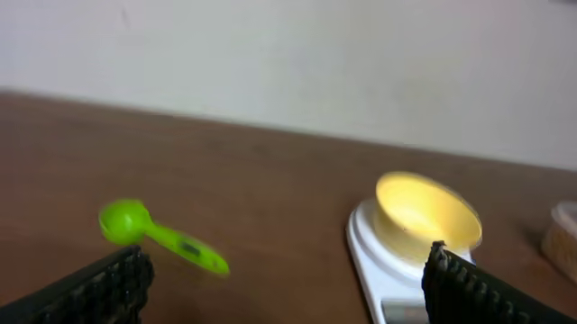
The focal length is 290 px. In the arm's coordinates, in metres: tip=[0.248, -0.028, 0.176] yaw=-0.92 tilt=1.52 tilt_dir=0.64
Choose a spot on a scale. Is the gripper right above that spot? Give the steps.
Scale: at (374, 261)
Spot straight below the gripper: below the picture
Gap right in the picture ≈ 0.126 m
Gap up in the picture ≈ 0.162 m
Picture right, in the arm's axes = (cos(yaw), sin(yaw)) = (cos(-0.92), sin(-0.92)) = (0.606, -0.796)
Picture up, in the arm's axes = (-sin(yaw), cos(yaw)) = (0.796, 0.606)
Move = gap right * picture right + gap up * picture up = 0.126 * (0.606, -0.796) + 0.162 * (0.796, 0.606) = (0.205, -0.002) m
Target = tip + move = (0.248, -0.028) + (0.205, -0.002) = (0.453, -0.030) m
Length of the move = sqrt(0.205^2 + (-0.002)^2) = 0.205 m
Lined up (within 0.02 m)? 0.205 >= 0.02, so no
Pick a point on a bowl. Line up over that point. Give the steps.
Bowl: at (424, 213)
Spot straight below the gripper: below the picture
Gap right in the picture ≈ 0.206 m
Gap up in the picture ≈ 0.236 m
Picture right, in the arm's axes = (cos(yaw), sin(yaw)) = (cos(-0.92), sin(-0.92)) = (0.606, -0.796)
Picture up, in the arm's axes = (-sin(yaw), cos(yaw)) = (0.796, 0.606)
Move = gap right * picture right + gap up * picture up = 0.206 * (0.606, -0.796) + 0.236 * (0.796, 0.606) = (0.313, -0.021) m
Target = tip + move = (0.248, -0.028) + (0.313, -0.021) = (0.561, -0.049) m
Length of the move = sqrt(0.313^2 + (-0.021)^2) = 0.314 m
Already lined up (within 0.02 m)? 0.314 >= 0.02, so no
